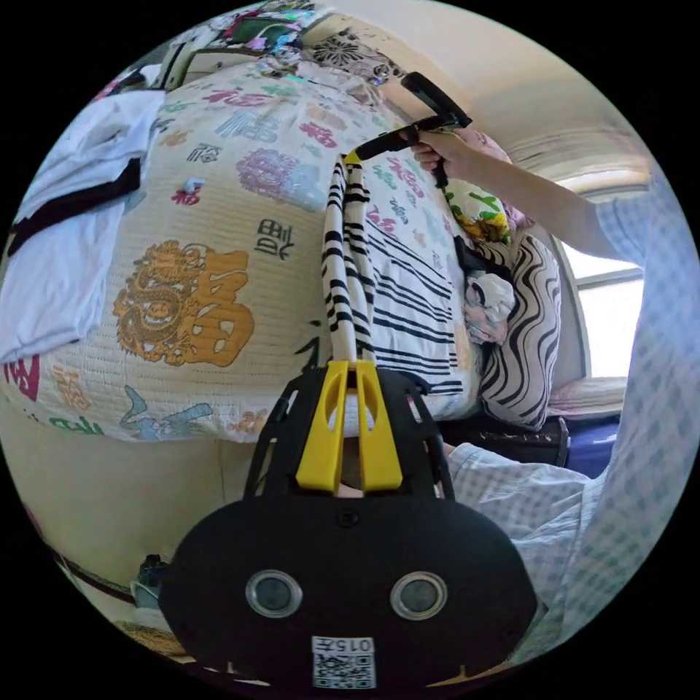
Is the spot at pixel (239, 220) nearer to the camera than the spot at pixel (375, 179), or the other way round?
The spot at pixel (239, 220) is closest.
Please give distance of the spot at pixel (513, 257) from the spot at pixel (274, 246).
Looks like 1.275m.
Could you estimate how far the spot at pixel (424, 305) is from the camera?
Roughly 0.479m from the viewpoint.
Taking 0.3m as the threshold, is the spot at pixel (247, 339) beyond it from the camera? True or false?
False
Please report the distance between the lens and the spot at pixel (483, 399).
Roughly 0.662m from the viewpoint.
Assess if the spot at pixel (274, 246) is at a larger distance from the camera than the spot at pixel (513, 257). True or false?
False
